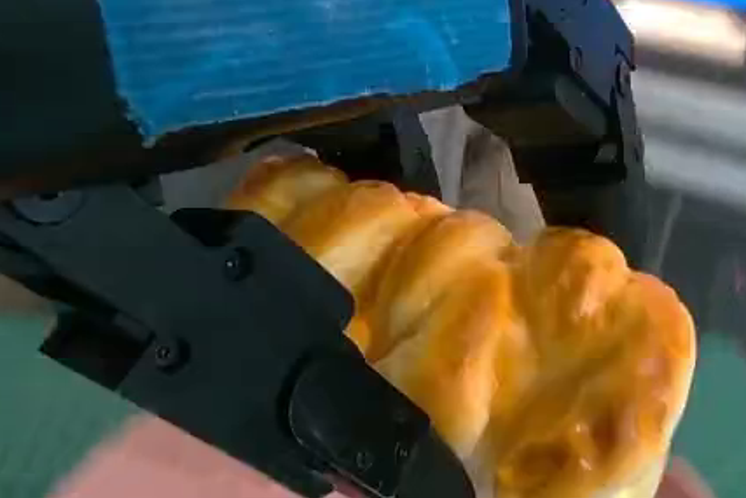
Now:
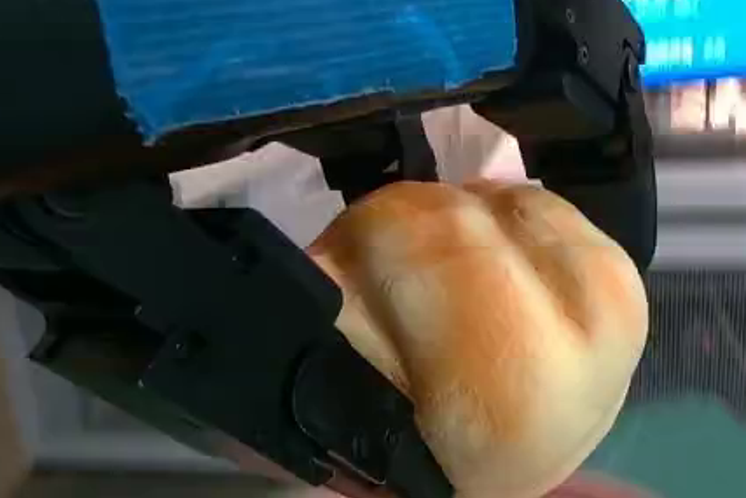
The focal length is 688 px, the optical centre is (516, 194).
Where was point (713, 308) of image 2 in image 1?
out of view
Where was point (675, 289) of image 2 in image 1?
[722, 223]
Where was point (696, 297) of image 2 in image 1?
[740, 236]
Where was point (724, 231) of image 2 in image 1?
out of view
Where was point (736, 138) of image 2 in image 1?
out of view
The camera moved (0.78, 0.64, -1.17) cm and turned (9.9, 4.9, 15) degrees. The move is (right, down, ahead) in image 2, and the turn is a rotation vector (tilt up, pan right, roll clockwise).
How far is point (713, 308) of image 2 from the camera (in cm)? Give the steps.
Same point in image 1: out of view, so can't triangulate
Estimated depth ≈ 130.2 cm
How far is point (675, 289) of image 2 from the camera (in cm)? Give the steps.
Same point in image 1: (722, 223)
Lens distortion: small
Corrected for the turn = (722, 223) rotated by (-9.9, -4.9, -15) degrees = (678, 294)
Shift in y = 294 - 289 = 5 px, too small to triangulate
Estimated depth ≈ 130.3 cm
